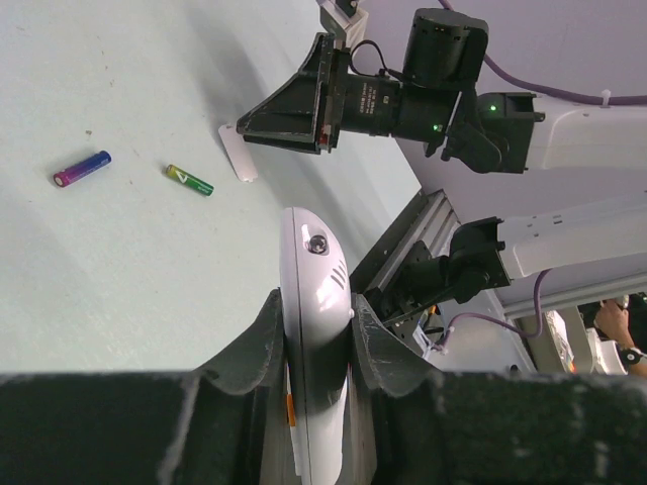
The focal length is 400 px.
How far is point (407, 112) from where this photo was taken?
14.99 inches

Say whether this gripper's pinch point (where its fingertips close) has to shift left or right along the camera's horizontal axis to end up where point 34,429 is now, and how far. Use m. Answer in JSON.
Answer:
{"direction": "left", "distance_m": 0.021}

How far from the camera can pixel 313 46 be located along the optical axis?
1.215ft

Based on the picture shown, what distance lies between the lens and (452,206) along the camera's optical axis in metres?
0.82

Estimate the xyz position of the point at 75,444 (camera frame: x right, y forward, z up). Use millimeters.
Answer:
(-20, 31, -15)

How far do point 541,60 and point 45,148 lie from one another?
697mm

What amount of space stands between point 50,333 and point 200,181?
17.1cm

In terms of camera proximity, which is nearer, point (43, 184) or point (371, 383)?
point (371, 383)

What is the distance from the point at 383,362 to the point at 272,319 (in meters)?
0.04

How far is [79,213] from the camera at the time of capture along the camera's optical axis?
0.28 metres

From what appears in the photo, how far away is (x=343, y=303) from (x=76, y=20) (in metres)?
0.37

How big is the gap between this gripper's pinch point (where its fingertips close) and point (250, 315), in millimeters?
225

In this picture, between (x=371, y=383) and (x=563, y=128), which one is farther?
(x=563, y=128)

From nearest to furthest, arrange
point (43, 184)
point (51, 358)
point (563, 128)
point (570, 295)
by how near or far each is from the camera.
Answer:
point (51, 358), point (43, 184), point (563, 128), point (570, 295)

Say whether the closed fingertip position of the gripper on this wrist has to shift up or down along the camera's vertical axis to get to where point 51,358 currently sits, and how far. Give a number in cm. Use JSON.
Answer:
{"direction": "down", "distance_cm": 5.1}

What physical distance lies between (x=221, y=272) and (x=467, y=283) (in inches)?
11.77

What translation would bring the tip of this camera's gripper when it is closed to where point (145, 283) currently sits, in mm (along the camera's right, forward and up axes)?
(-135, 146, -11)

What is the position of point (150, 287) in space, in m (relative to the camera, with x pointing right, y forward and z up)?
(-0.134, 0.298, -0.032)

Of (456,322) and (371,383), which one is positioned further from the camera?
(456,322)

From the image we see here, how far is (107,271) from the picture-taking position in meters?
0.28

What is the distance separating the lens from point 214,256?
0.35 meters

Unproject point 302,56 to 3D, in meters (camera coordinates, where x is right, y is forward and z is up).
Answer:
(-0.036, 0.586, 0.283)

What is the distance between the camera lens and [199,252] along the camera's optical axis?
0.34 m

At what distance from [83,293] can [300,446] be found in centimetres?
21.6

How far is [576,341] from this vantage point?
1.06 metres

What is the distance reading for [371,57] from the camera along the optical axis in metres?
0.75

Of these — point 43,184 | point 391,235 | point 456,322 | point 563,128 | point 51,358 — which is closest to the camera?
point 51,358
